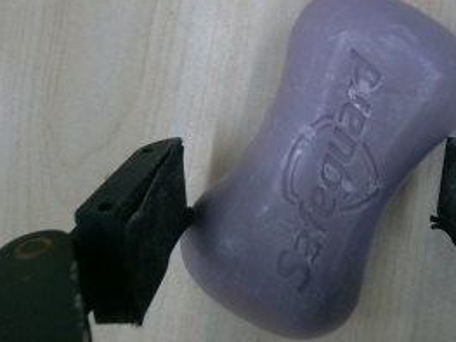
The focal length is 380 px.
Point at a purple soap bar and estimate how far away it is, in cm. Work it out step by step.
Pixel: (378, 87)
Opposite edges: (244, 316), (413, 9)
Size in the image = sqrt((413 - 244)**2 + (316 - 9)**2) = 350 px
Physical size ~ 8.8 cm
Distance = focal length * physical size / size in the image = 380 * 8.8 / 350 = 9.6 cm
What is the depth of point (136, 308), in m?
0.07
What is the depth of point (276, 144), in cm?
9.3
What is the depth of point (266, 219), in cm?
8.9
